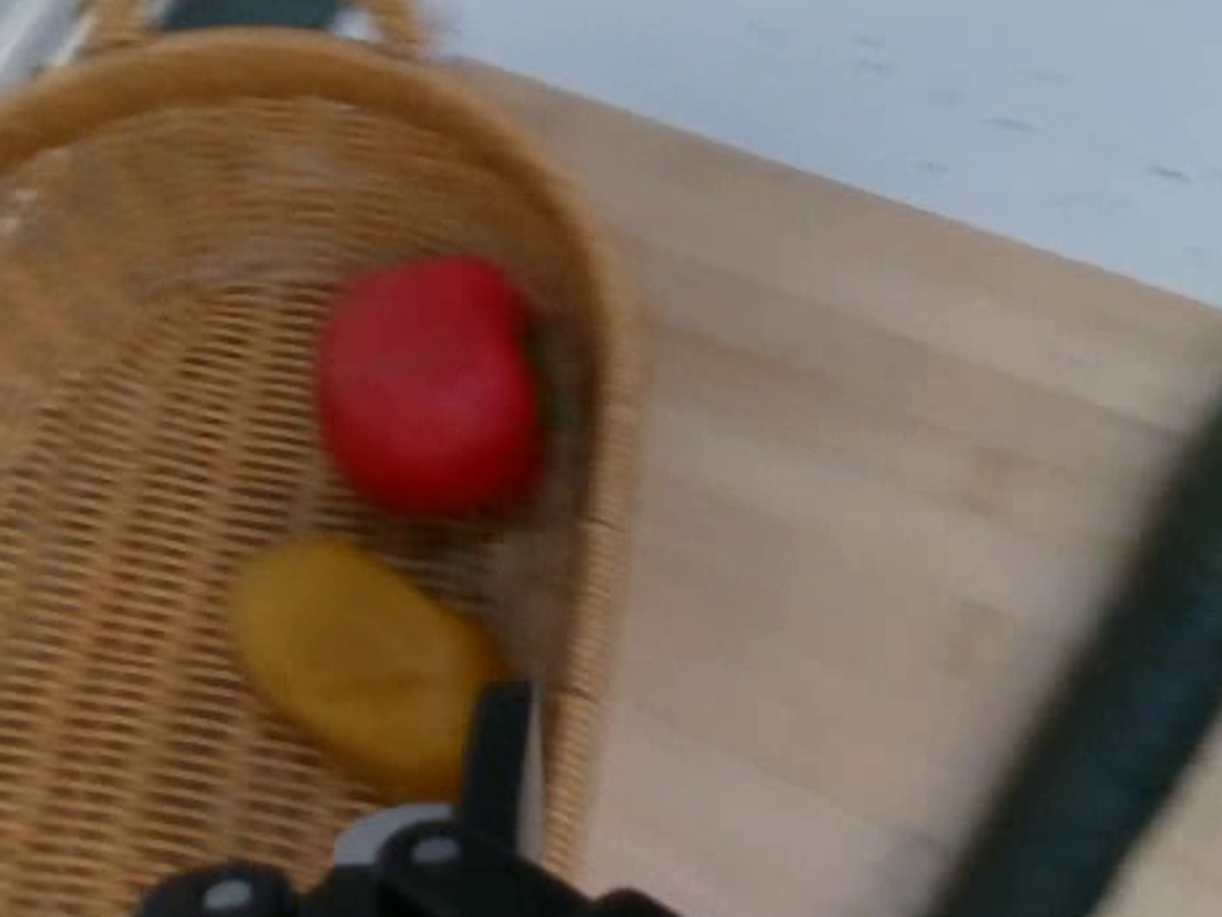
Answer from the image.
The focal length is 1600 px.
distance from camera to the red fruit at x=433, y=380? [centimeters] roughly 42.8cm
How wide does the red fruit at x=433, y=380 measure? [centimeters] roughly 6.1cm
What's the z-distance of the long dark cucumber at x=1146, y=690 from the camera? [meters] roughly 0.404m
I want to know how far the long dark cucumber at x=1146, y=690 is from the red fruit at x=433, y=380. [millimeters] roughly 199mm
